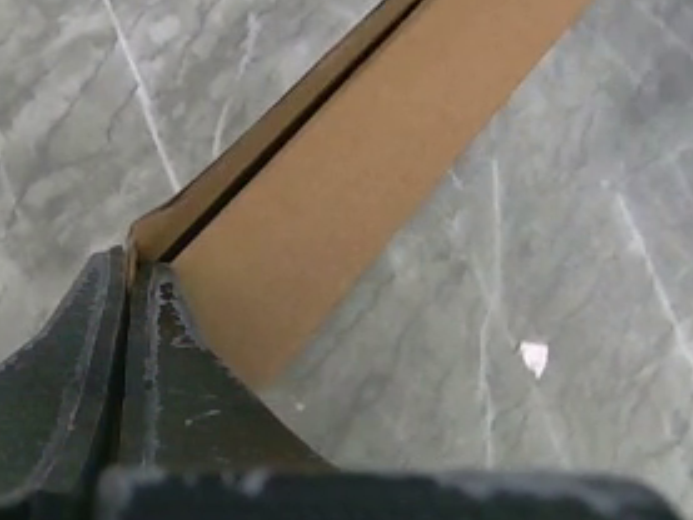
Operator: Find the distance between the point at (441, 396) and the camera. I need it in mm. Return JSON.
Robot: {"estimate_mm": 266}
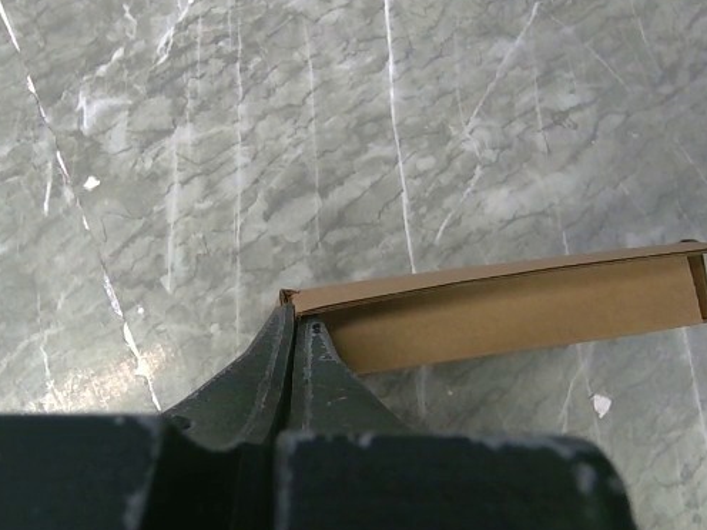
Operator: Find the distance between the point at (633, 148) and the camera. I need it in mm. Return JSON.
Robot: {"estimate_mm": 288}
